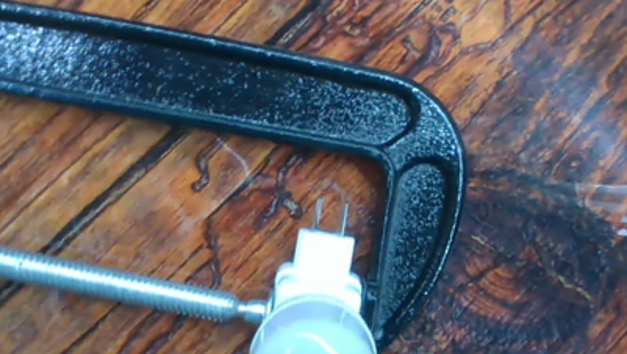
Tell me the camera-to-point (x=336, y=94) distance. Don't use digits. Fourteen inches
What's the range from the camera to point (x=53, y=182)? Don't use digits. Fourteen inches
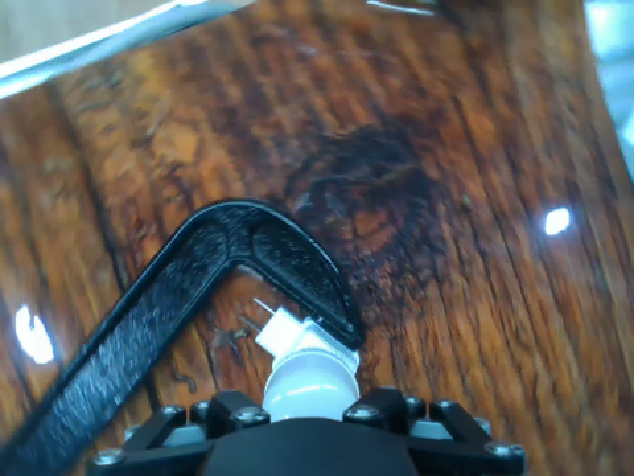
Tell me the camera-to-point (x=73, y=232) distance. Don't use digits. Sixteen inches
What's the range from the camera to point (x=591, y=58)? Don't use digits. Fifteen inches
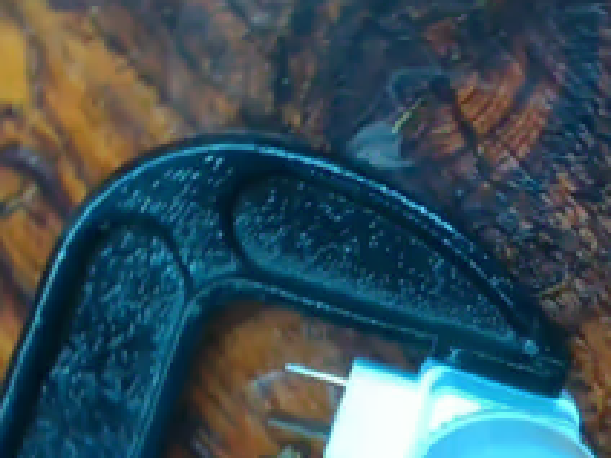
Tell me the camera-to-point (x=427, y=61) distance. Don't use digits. Fourteen inches
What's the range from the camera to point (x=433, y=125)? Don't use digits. Fourteen inches
